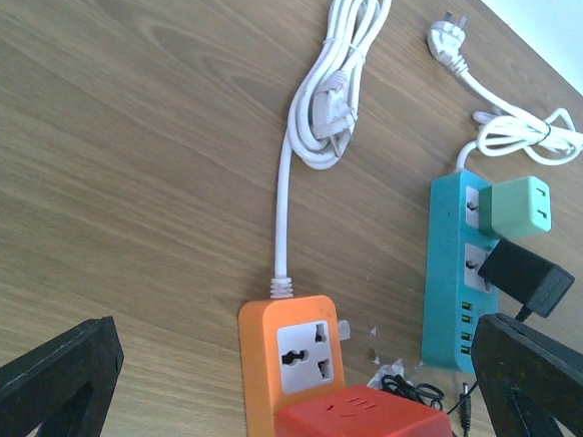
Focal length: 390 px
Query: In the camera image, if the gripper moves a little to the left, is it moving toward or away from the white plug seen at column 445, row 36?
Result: away from
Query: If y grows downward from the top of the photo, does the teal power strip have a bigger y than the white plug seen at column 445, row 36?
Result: yes
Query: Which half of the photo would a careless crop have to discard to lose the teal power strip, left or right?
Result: right
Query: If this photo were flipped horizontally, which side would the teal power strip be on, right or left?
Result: left
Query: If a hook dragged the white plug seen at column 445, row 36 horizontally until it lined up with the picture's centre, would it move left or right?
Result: left
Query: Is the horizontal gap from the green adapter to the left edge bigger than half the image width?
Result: yes
